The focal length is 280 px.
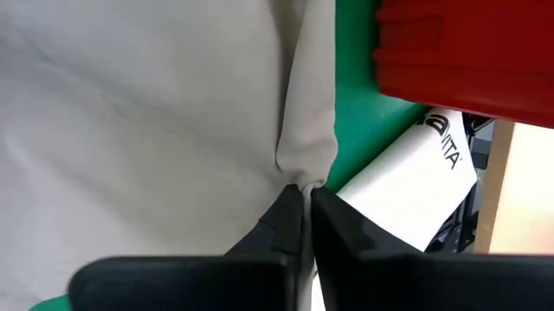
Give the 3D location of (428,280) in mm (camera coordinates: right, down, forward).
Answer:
(20, 16, 37)

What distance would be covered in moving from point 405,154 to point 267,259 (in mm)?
284

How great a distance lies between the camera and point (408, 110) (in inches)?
11.64

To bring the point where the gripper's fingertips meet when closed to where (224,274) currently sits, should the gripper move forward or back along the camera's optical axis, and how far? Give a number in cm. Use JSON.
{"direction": "back", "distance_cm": 7.5}

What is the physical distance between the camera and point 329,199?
9.1 centimetres

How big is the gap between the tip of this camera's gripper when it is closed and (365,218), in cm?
3.5

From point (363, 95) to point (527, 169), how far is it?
0.449 meters

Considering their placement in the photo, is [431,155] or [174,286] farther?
[431,155]

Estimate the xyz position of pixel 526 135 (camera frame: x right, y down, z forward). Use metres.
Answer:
(0.404, -0.035, 0.451)

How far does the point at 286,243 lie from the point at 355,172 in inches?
9.15

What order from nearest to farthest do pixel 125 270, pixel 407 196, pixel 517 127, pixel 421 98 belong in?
1. pixel 125 270
2. pixel 421 98
3. pixel 407 196
4. pixel 517 127

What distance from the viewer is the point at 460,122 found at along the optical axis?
1.055ft

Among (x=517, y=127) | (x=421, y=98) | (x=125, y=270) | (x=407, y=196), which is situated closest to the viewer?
(x=125, y=270)

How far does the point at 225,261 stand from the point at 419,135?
0.999 ft

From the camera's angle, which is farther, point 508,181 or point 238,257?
point 508,181

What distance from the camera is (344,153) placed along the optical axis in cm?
26.8

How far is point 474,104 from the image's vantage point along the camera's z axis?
6.56 inches

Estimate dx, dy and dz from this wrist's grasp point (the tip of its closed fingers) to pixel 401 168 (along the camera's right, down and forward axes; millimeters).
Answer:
(115, -7, 176)

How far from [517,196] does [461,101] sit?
484 mm

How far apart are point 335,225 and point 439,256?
0.038 metres

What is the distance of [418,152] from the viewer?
11.54 inches

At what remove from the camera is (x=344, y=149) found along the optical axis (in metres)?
0.267

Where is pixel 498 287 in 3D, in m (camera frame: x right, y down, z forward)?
(0.028, 0.017, 0.035)

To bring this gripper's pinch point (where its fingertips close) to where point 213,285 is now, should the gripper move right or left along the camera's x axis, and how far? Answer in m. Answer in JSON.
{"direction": "left", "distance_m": 0.019}

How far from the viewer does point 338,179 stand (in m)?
0.273

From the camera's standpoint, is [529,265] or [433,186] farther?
[433,186]

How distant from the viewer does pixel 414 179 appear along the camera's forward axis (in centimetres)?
30.3
